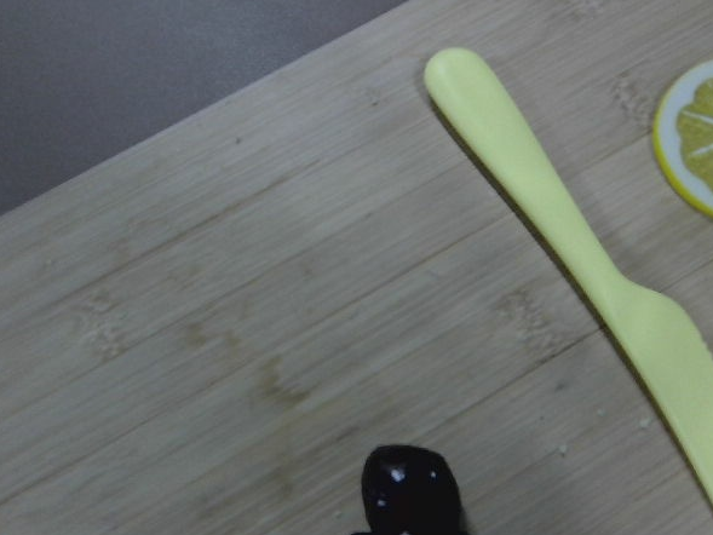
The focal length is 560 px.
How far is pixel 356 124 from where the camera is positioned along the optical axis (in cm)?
19.0

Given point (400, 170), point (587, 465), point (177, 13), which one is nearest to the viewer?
point (587, 465)

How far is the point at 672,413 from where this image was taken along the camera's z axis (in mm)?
161

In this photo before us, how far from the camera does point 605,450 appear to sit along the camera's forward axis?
0.16 meters

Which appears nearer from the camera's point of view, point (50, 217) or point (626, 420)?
point (626, 420)

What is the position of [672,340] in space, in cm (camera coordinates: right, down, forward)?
(9.4, 2.2, 16.5)

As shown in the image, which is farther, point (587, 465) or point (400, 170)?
point (400, 170)

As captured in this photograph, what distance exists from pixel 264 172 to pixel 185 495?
103 mm

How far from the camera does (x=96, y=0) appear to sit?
0.737ft

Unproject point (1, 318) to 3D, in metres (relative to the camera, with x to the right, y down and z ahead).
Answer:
(-0.114, 0.017, 0.181)

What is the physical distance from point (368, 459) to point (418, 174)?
0.297ft

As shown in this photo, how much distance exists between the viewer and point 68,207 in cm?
18.9

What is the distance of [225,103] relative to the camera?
7.69 inches

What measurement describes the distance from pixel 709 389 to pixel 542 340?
4.9 centimetres

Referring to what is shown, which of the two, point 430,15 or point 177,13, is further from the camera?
point 177,13

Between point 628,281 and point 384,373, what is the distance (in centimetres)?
7.9

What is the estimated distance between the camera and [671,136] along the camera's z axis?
179mm

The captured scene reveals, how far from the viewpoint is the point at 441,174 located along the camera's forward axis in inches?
7.25

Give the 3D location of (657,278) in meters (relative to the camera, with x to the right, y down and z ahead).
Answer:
(0.094, 0.004, 0.173)

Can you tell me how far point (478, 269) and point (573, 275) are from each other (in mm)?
29

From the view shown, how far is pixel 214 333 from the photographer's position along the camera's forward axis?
17.6 centimetres

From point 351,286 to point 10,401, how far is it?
0.11 meters

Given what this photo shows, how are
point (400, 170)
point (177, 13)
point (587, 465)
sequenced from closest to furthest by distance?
1. point (587, 465)
2. point (400, 170)
3. point (177, 13)
